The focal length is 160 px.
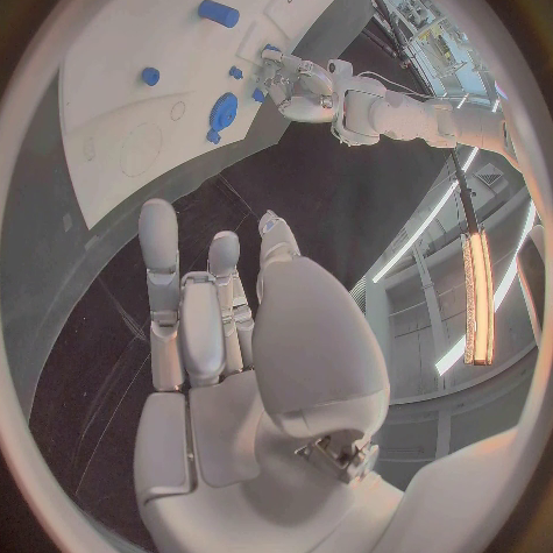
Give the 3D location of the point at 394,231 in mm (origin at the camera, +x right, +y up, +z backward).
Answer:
(970, 297, -1065)

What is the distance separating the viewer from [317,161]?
85.7 cm

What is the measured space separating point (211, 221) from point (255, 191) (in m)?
0.331

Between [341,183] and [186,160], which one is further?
[341,183]

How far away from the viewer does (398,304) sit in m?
2.273

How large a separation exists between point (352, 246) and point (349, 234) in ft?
0.288

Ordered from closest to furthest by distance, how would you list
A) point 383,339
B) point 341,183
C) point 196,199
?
point 196,199, point 341,183, point 383,339

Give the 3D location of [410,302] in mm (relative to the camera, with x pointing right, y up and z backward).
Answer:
(2278, -348, -2094)

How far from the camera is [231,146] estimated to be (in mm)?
339

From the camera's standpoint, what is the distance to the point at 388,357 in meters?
1.864

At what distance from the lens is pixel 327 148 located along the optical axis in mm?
815

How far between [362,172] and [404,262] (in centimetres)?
232.6

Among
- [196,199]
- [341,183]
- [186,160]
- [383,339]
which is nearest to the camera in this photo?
[186,160]

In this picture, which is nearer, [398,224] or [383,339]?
[398,224]

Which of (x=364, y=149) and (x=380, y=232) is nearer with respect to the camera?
(x=364, y=149)

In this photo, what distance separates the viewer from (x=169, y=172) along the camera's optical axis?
8.22 inches

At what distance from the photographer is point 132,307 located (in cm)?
49.1

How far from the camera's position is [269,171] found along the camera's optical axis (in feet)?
2.899

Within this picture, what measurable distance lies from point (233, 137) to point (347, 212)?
0.931m

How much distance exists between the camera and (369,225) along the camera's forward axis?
1.051 metres

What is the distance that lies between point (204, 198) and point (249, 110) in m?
0.590

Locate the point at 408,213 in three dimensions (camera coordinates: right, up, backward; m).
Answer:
(1.085, 0.410, -0.989)

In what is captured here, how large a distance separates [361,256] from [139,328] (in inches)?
58.57
